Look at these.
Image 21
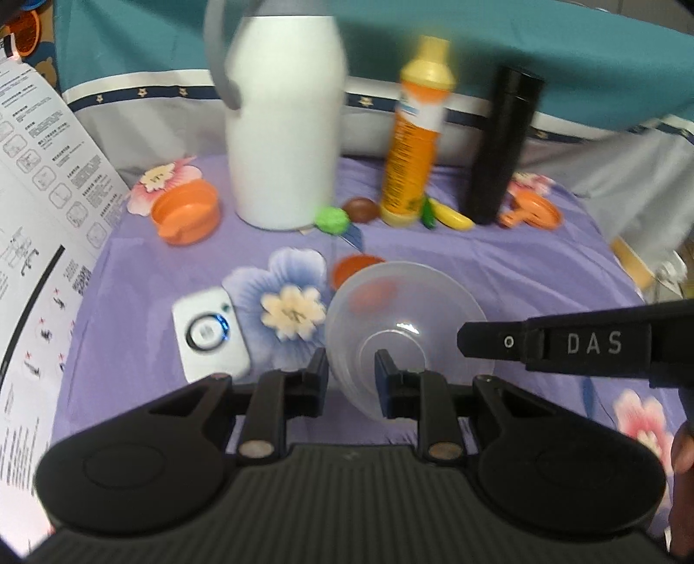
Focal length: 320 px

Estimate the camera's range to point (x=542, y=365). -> approx. 8.9 centimetres
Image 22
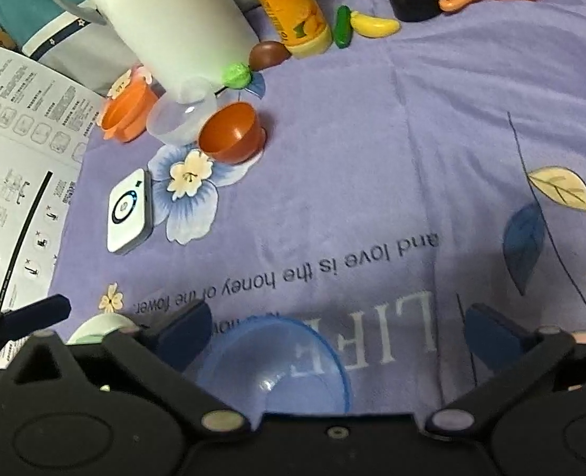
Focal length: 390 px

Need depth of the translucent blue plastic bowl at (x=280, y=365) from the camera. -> approx. 25.9 centimetres
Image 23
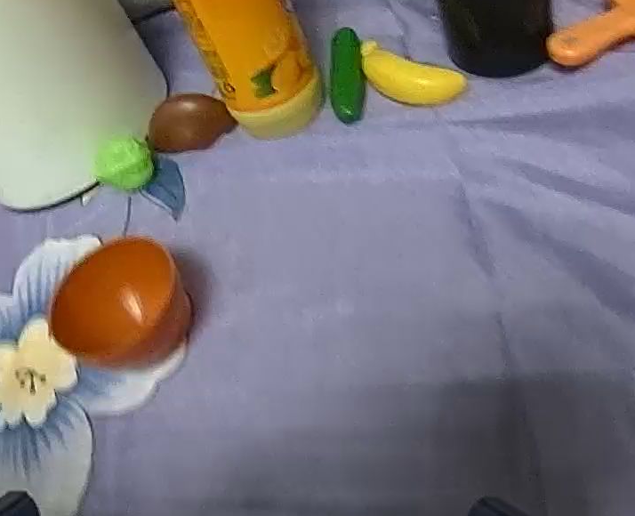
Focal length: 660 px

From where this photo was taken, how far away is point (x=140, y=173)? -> approx. 35.5 centimetres
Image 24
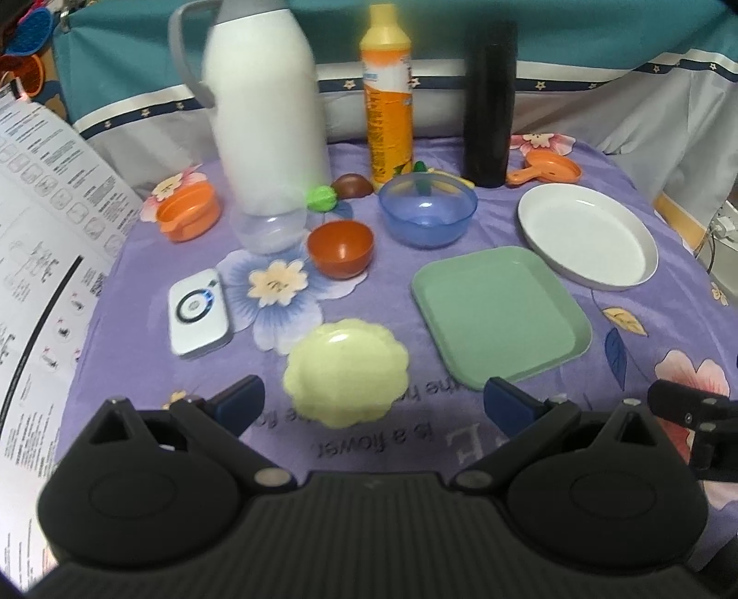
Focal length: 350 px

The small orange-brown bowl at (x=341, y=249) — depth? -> approx. 33.3 centimetres
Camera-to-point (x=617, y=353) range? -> approx. 24.0 centimetres
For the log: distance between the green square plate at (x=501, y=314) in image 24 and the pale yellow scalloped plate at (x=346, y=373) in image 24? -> approx. 14.1 centimetres
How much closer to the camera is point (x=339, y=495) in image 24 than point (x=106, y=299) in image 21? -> 23.3 centimetres
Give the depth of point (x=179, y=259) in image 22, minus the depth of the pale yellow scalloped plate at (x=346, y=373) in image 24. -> 9.6 centimetres
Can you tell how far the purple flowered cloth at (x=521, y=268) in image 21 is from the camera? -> approx. 37.5 centimetres
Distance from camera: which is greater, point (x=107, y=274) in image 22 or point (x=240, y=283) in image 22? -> point (x=107, y=274) in image 22
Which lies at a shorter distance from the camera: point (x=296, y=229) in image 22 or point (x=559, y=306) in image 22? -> point (x=559, y=306) in image 22
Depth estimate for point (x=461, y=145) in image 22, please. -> approx. 26.5 centimetres
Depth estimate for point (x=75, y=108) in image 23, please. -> approx. 35.3 centimetres
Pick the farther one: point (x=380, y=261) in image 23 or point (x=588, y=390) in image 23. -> point (x=380, y=261) in image 23
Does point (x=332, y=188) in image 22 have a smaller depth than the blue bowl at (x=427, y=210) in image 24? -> yes
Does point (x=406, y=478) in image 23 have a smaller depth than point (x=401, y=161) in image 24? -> yes
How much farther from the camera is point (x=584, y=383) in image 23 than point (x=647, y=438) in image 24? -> 16.7 centimetres
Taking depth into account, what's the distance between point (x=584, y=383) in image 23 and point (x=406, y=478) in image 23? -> approx. 7.5 centimetres
